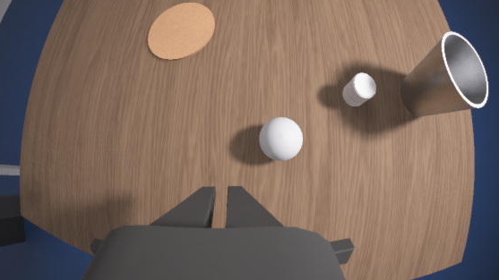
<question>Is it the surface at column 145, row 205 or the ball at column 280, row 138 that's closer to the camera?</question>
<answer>The ball at column 280, row 138.</answer>
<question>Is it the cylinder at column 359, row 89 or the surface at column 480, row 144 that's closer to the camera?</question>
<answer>The cylinder at column 359, row 89.</answer>
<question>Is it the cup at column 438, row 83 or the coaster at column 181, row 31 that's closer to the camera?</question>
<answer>The cup.</answer>
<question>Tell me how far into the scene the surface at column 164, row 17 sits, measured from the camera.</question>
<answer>24.0 centimeters.</answer>
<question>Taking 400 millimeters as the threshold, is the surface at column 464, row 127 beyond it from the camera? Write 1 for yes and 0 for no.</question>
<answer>0</answer>
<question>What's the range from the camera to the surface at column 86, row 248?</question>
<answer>21.5 centimeters.</answer>
